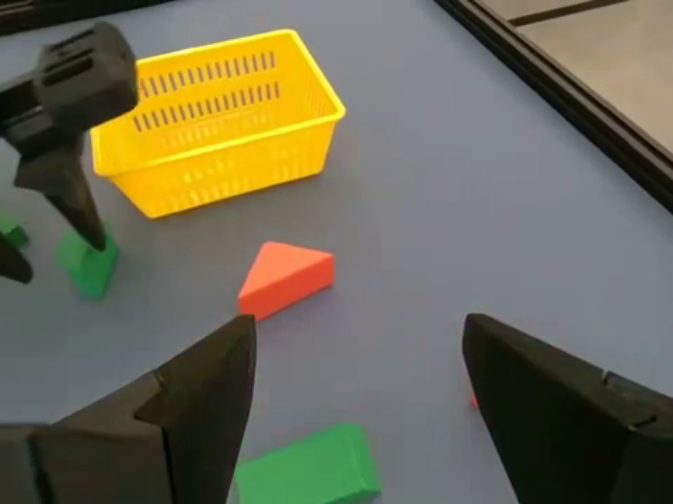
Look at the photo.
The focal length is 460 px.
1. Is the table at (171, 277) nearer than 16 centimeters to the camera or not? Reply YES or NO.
NO
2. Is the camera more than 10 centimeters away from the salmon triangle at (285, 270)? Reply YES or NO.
YES
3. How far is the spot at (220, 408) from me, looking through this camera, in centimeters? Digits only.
7.7
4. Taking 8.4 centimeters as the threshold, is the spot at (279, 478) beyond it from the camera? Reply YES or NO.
YES
